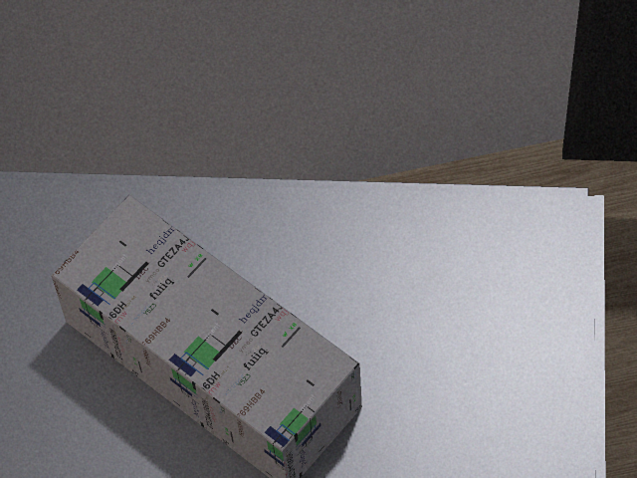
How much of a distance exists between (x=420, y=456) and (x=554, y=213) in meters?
0.21

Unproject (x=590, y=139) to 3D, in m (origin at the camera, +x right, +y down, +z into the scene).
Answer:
(0.225, -0.082, 1.861)

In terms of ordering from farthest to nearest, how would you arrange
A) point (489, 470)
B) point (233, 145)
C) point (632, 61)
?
point (233, 145) > point (632, 61) > point (489, 470)

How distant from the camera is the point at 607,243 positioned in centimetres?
194.9

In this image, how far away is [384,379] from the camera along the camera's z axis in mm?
1537

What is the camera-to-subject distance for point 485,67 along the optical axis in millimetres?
3085

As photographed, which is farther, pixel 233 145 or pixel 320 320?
pixel 233 145

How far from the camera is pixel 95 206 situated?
1609 millimetres

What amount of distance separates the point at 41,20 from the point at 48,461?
1.71 m

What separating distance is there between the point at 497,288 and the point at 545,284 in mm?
34

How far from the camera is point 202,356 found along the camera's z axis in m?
1.47

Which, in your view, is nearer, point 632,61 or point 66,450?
point 66,450

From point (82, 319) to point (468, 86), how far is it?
1.61 metres

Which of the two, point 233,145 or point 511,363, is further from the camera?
point 233,145

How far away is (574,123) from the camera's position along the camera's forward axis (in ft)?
6.04

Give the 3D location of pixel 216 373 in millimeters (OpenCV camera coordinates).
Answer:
(-66, 88, 1463)

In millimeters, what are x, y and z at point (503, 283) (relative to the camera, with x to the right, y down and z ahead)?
(129, 31, 1568)

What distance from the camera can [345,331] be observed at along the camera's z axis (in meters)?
1.55

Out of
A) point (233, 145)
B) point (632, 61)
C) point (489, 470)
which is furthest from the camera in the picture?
point (233, 145)

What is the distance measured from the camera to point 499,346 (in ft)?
5.07

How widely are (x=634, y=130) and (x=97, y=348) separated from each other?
52.9 centimetres

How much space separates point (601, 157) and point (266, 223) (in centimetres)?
40.4

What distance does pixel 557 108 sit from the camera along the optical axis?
3.05 m
